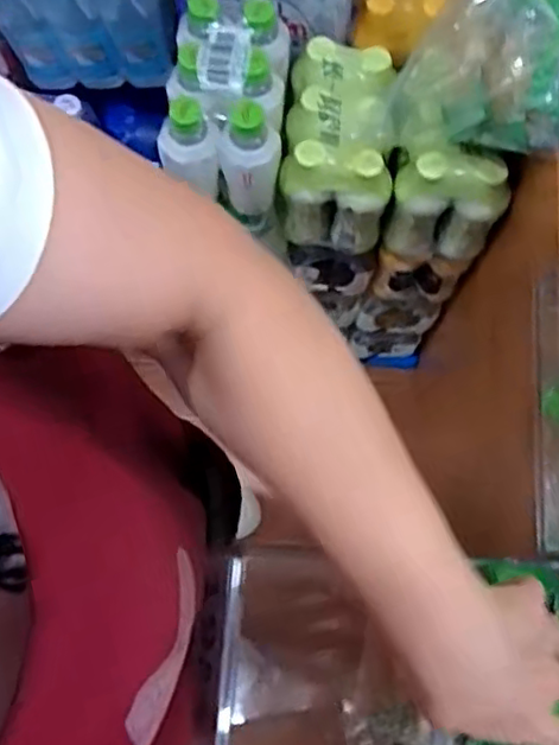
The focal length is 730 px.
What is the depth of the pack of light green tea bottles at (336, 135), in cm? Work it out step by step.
Endpoints: (328, 38), (308, 255)
Physical span ~ 23.3 cm
Apparent span = sqrt((328 - 308)**2 + (255 - 38)**2) = 218 px
Depth = focal length * physical span / apparent span = 730 * 23.3 / 218 = 78.0 cm
